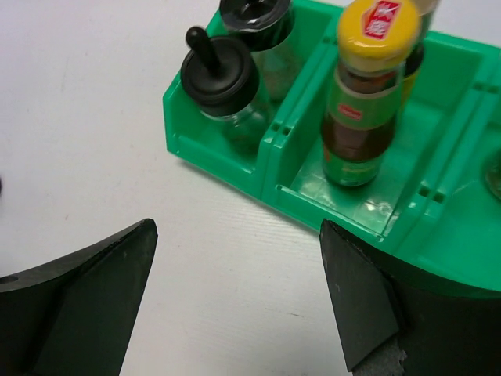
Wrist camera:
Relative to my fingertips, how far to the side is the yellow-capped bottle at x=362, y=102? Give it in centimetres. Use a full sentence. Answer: The left/right gap between the gripper fingers and the yellow-capped bottle at x=362, y=102 measures 6.5 centimetres right.
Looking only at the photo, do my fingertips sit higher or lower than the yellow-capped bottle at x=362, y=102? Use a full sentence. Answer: In the photo, the fingertips appear lower than the yellow-capped bottle at x=362, y=102.
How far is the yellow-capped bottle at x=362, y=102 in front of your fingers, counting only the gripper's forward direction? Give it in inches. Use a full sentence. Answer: Only counting the approach direction, the yellow-capped bottle at x=362, y=102 is forward of the fingertip plane by 2.3 inches.
